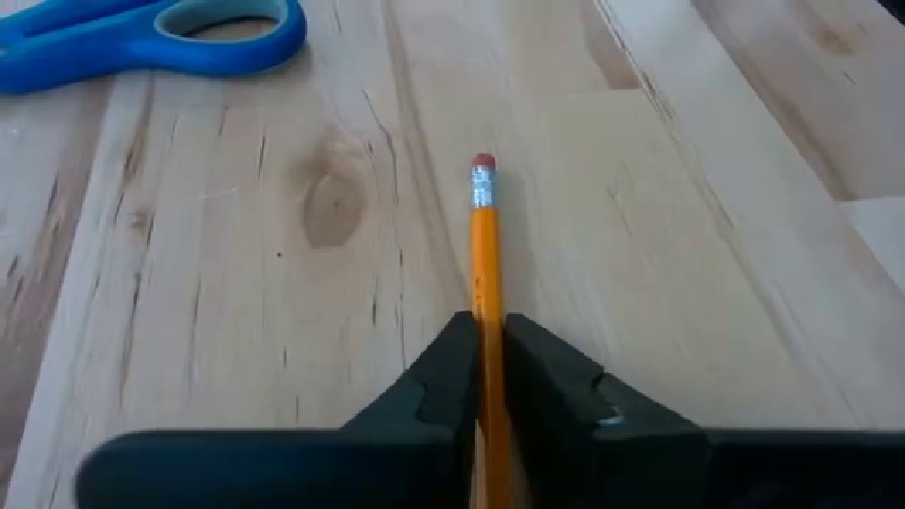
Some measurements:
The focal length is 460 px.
Input: To push the pencil at 485,221 toward the blue-handled scissors at 71,41, which side of the pencil at 485,221 does my hand go on, right or left, from the camera's view?
a) right
b) left
Output: a)
Input: To tow the blue-handled scissors at 71,41 closer to the centre of the photo, which side of it should the rope be tied to, left or right?
a) left
b) right
Output: b)
Input: Which is safer from a crop that removes the top part of the photo, the pencil at 485,221 or the blue-handled scissors at 71,41?
a) the blue-handled scissors
b) the pencil
Output: b)
